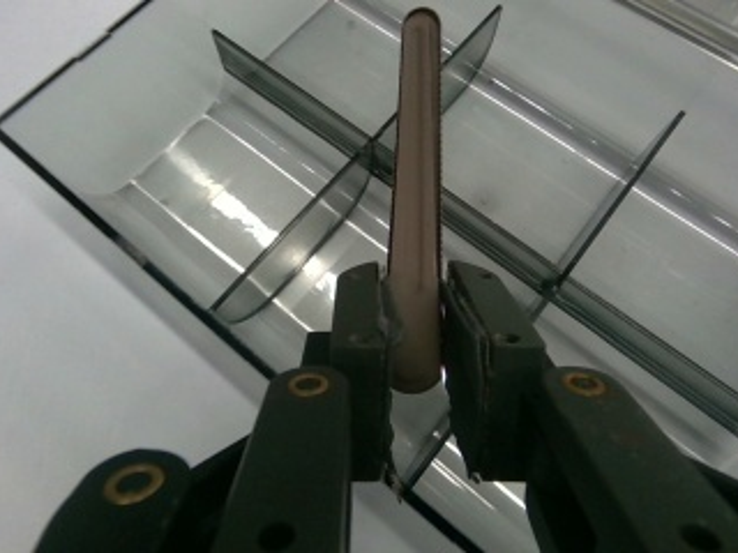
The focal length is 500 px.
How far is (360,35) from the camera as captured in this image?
6.78 inches

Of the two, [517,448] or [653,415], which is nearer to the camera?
[517,448]

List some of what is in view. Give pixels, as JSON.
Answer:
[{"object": "slim rod", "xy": [418, 173]}, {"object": "clear divided tray", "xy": [93, 162]}]

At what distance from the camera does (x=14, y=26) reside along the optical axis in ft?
0.582

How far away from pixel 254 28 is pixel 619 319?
0.140 metres

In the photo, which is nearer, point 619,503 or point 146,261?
point 619,503

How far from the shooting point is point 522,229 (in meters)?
0.150

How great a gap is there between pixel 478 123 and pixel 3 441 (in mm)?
165

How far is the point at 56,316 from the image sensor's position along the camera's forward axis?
14.4 cm

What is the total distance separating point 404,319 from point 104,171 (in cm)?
10.5

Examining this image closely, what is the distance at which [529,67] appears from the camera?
167mm

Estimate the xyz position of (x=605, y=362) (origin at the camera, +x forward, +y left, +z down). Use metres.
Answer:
(0.135, -0.064, 0.023)

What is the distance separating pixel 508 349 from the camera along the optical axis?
7.3cm

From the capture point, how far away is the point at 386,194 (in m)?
0.151

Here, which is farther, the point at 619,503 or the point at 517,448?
the point at 517,448

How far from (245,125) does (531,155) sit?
91 millimetres

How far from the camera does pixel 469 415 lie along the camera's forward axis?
0.080 meters

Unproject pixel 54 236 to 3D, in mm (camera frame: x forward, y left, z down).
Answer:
(152, 96, -12)
